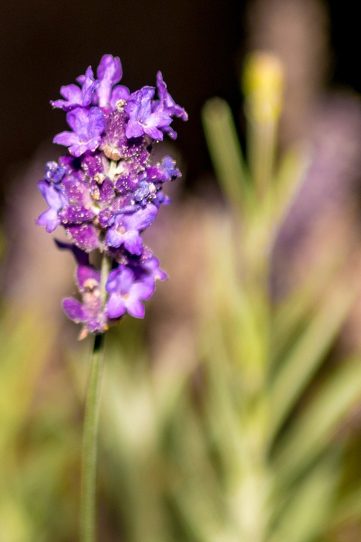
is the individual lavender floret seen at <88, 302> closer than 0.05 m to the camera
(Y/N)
N
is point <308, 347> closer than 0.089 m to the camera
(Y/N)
N
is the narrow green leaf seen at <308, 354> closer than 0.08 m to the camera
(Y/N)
N
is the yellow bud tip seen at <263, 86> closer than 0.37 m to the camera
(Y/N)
Y
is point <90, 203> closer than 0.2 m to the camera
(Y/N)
Y
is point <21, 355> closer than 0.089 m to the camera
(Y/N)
N
